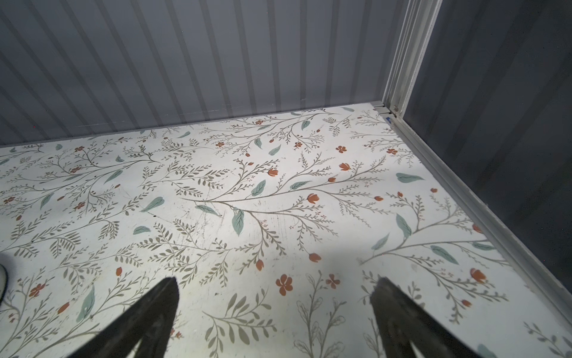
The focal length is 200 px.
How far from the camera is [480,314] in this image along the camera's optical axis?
6.39 inches

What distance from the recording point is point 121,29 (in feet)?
1.170

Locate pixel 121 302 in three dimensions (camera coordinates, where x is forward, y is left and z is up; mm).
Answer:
(196, 151, -117)

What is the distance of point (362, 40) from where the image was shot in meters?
0.385

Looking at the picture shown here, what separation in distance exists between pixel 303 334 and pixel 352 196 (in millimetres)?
155

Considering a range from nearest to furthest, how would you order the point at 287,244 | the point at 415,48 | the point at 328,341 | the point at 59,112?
1. the point at 328,341
2. the point at 287,244
3. the point at 415,48
4. the point at 59,112

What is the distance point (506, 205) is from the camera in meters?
0.251

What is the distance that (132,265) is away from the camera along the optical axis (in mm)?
221

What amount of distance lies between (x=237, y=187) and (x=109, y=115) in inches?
15.55

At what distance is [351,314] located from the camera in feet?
0.561

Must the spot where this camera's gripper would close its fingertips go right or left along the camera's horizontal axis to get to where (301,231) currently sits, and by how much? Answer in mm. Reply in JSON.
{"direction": "right", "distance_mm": 30}

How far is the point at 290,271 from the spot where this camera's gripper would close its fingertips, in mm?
115

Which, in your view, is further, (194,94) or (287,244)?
(194,94)

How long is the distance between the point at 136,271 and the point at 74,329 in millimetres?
59

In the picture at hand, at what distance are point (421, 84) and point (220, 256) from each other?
1.462 feet

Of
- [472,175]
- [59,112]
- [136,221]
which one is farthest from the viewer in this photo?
[59,112]

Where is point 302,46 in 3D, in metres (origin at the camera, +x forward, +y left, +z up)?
(0.387, -0.052, 0.232)

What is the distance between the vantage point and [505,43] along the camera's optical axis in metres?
0.238

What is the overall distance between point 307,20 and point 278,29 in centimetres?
5.4

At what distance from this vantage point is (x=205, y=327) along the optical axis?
0.175 metres

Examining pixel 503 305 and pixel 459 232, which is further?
pixel 459 232

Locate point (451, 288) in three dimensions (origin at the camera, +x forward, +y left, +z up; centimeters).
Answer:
(17.7, -15.6, -9.4)

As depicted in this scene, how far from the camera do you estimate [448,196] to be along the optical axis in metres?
0.244

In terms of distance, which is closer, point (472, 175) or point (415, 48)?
point (472, 175)

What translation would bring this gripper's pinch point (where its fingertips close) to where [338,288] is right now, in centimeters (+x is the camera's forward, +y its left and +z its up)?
(9.2, -5.9, -4.8)

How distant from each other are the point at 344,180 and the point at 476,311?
16.5 cm

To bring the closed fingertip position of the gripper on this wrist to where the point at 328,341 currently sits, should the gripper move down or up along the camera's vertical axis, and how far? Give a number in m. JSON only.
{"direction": "down", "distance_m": 0.074}
